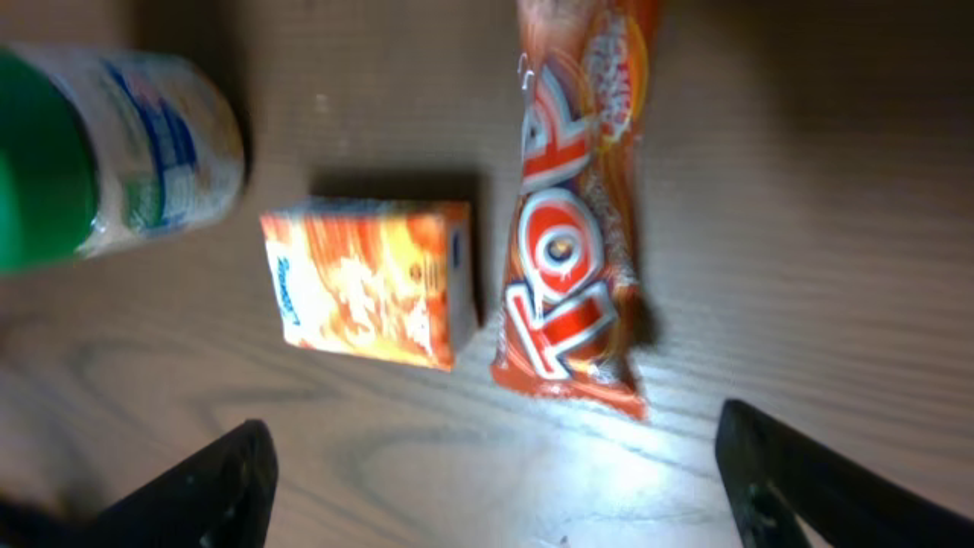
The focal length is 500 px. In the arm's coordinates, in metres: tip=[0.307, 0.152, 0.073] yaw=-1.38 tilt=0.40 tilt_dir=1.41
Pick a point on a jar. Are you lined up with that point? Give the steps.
Jar: pixel (92, 152)
Spot straight below the gripper: (552, 341)
Error right in the image ≈ -0.139 m
Error up in the image ≈ 0.051 m
Image right, in the arm's axes = (cos(yaw), sin(yaw)) = (cos(-1.38), sin(-1.38)) = (0.190, -0.982)
Image up, in the arm's axes = (-sin(yaw), cos(yaw)) = (0.982, 0.190)
Move = error right · image right + error up · image up = -0.139 · (0.190, -0.982) + 0.051 · (0.982, 0.190) = (0.024, 0.146) m
New position = tip + move = (0.307, 0.152) + (0.024, 0.146) = (0.331, 0.298) m
Length of the move = √(0.024² + 0.146²) = 0.148 m
Lined up (within 0.02 m)? 0.148 ≥ 0.02, so no
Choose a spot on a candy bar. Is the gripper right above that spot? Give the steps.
Candy bar: pixel (571, 259)
Spot straight below the gripper: (552, 341)
Error right in the image ≈ 0.004 m
Error up in the image ≈ 0.025 m
Image right, in the arm's axes = (cos(yaw), sin(yaw)) = (cos(-1.38), sin(-1.38)) = (0.190, -0.982)
Image up, in the arm's axes = (-sin(yaw), cos(yaw)) = (0.982, 0.190)
Move = error right · image right + error up · image up = 0.004 · (0.190, -0.982) + 0.025 · (0.982, 0.190) = (0.025, 0.001) m
New position = tip + move = (0.307, 0.152) + (0.025, 0.001) = (0.332, 0.153) m
Length of the move = √(0.025² + 0.001²) = 0.025 m
Lined up (within 0.02 m)? 0.025 ≥ 0.02, so no
